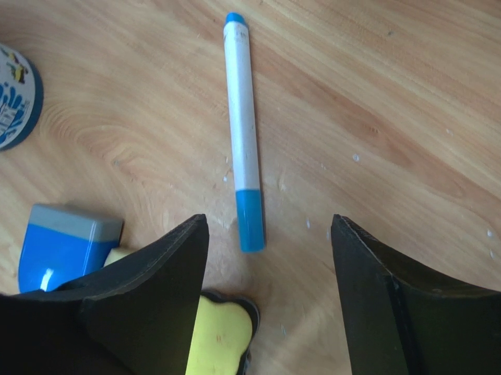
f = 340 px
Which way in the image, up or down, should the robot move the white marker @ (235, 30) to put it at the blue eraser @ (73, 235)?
Down.
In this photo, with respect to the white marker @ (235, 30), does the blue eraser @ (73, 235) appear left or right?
Left.
